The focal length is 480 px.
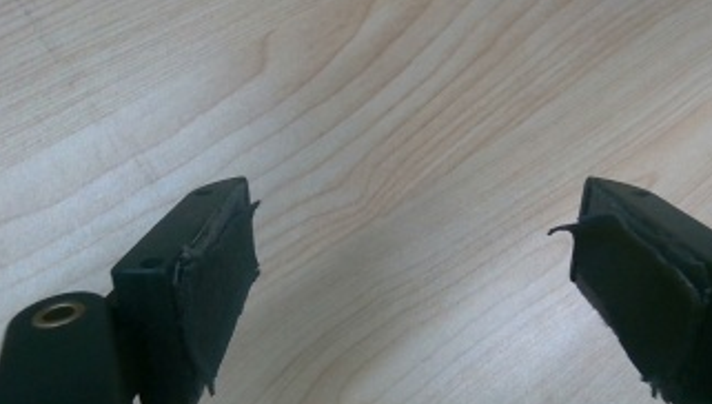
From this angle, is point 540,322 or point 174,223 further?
point 540,322

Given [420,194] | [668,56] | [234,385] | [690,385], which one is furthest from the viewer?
[668,56]

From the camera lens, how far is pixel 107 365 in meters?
0.061

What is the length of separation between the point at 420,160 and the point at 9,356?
14.2 cm

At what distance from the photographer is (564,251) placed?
17.8cm

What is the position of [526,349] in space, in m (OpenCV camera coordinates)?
(0.061, 0.053, 0.167)

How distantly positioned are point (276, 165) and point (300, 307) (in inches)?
2.04

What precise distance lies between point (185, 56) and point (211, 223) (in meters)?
0.122

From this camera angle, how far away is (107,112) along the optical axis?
0.178 metres

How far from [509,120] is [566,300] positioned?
0.239 feet

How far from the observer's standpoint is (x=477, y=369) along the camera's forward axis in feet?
0.538

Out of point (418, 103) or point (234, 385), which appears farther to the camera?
point (418, 103)

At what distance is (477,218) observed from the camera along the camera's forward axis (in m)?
0.179

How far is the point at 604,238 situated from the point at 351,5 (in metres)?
0.146

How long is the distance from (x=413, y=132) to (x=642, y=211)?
11.0 centimetres

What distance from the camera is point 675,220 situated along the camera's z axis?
0.079 m

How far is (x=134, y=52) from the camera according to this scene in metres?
0.185

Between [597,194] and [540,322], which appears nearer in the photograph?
[597,194]

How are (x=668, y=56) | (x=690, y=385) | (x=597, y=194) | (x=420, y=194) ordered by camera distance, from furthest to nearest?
(x=668, y=56) → (x=420, y=194) → (x=597, y=194) → (x=690, y=385)

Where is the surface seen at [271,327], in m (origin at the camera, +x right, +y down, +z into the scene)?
(-0.028, 0.042, 0.162)

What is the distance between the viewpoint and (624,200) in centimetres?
8.8

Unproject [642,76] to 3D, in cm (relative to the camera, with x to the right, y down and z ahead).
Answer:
(12.3, -5.4, 20.2)

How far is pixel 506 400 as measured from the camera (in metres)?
0.162
